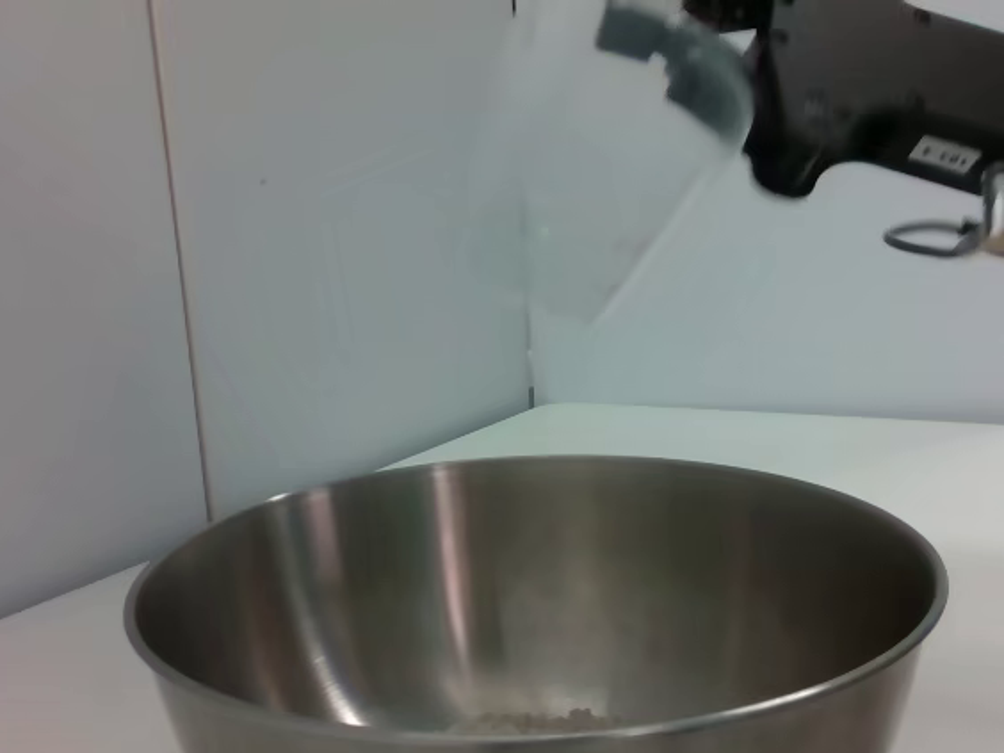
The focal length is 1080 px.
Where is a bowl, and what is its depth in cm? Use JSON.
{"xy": [542, 661], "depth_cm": 40.1}
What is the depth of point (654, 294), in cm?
92.9
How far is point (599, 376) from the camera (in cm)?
97.5
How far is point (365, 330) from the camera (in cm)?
79.7
